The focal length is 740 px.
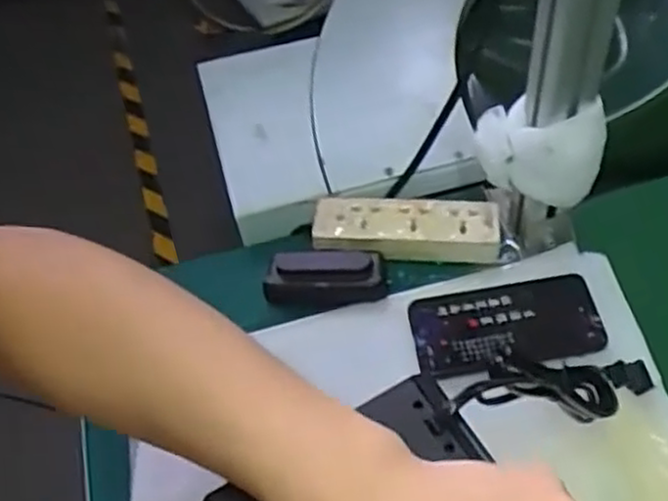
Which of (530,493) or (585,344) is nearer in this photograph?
(530,493)

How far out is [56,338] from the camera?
1.219 feet

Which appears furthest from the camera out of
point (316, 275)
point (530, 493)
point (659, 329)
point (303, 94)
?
point (303, 94)

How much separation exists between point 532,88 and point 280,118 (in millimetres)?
399

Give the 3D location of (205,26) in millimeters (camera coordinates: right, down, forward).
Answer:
(-470, -830, 2788)

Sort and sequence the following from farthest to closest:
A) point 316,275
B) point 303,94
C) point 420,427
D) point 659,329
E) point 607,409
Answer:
point 303,94 > point 659,329 > point 316,275 > point 607,409 > point 420,427

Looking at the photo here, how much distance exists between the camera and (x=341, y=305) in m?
0.642

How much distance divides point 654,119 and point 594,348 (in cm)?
32.1

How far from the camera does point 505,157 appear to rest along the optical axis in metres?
0.584

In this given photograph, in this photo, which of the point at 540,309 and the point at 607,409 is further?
the point at 540,309

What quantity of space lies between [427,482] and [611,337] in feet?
1.114

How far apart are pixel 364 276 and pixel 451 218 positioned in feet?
0.327

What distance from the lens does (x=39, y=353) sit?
14.81 inches

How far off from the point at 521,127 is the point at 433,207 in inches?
5.46

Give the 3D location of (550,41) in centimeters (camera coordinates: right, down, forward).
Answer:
(15.2, -14.7, 50.6)

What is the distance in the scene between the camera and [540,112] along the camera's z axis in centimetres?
54.9

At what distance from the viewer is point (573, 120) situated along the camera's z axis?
1.754 ft

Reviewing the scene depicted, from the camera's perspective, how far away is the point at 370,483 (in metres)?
0.299

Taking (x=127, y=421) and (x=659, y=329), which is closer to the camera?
(x=127, y=421)

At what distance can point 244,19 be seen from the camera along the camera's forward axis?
9.338 ft

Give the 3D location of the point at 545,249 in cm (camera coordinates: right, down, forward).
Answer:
(19.3, -0.1, 65.5)

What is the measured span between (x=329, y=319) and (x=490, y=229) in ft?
0.540

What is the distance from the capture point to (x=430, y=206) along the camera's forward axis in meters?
0.684
